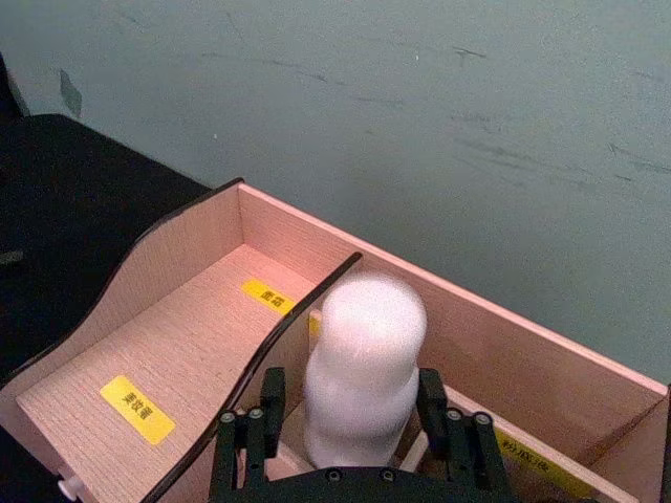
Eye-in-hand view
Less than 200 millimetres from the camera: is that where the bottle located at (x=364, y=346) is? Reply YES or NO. YES
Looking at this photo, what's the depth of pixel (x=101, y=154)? 59.6 centimetres
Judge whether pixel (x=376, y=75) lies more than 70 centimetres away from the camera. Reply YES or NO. NO
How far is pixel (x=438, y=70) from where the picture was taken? 29.0 centimetres
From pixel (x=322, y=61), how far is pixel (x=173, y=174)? 30.8 centimetres
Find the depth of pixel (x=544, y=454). 16.8 centimetres
